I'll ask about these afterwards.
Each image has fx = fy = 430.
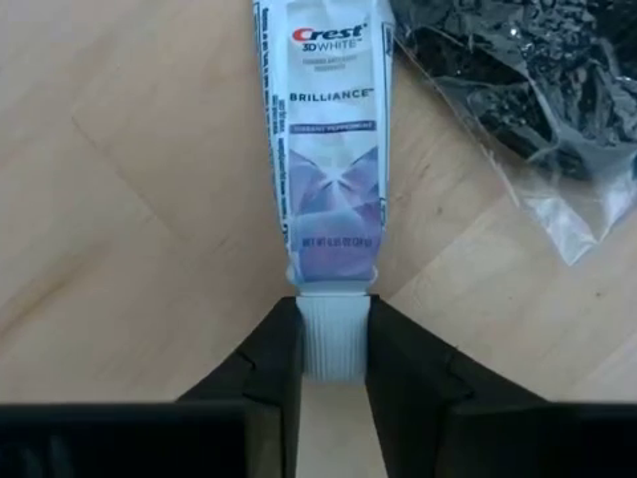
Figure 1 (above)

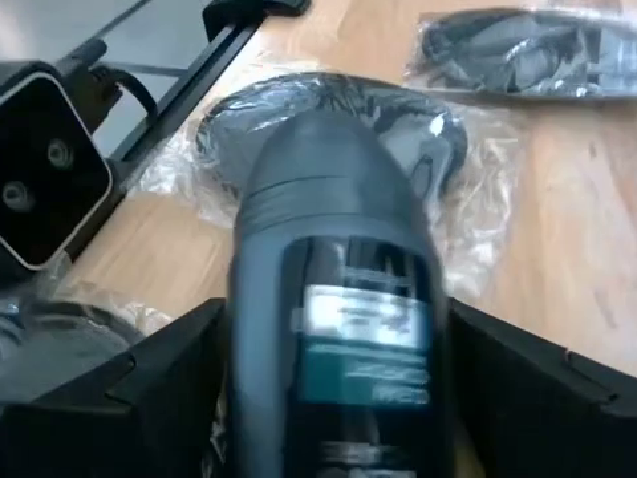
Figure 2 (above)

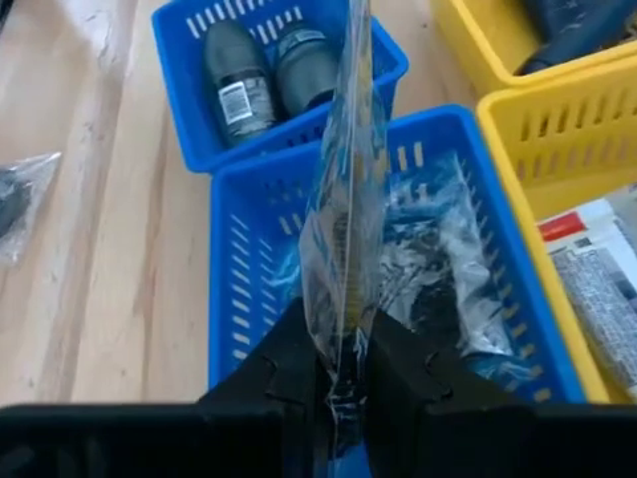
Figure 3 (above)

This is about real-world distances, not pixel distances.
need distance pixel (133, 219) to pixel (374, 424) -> About 238 mm apart.
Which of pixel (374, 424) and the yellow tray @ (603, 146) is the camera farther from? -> The more distant is the yellow tray @ (603, 146).
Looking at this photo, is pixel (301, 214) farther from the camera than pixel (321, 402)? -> yes
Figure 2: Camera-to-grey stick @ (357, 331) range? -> Its depth is about 77 mm.
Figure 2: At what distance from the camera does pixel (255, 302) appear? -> 83 mm.
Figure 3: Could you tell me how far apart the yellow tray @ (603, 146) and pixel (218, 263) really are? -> 173 mm
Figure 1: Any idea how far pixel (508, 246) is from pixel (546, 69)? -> I'd say 42 mm.
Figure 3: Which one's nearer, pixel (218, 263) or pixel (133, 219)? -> Pretty sure it's pixel (218, 263).
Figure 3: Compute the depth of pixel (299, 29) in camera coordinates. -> Roughly 273 mm.
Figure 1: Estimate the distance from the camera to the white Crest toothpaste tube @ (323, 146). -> Around 96 mm.
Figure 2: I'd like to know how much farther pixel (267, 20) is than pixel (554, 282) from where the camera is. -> Pixel (267, 20) is 120 mm farther back.
